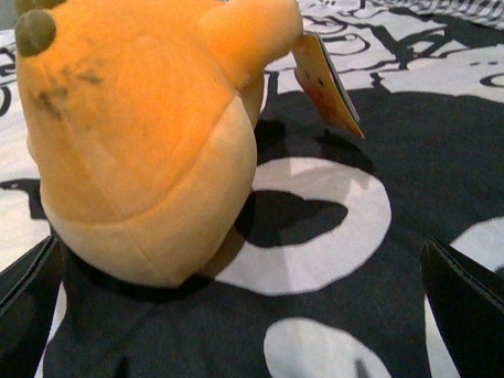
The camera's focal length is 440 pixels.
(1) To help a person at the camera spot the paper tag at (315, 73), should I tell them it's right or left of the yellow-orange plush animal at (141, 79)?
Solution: right
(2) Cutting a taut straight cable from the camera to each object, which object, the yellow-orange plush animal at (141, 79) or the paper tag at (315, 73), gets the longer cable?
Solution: the paper tag
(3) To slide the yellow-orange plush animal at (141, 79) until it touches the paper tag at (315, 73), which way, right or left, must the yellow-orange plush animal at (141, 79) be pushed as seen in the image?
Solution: right
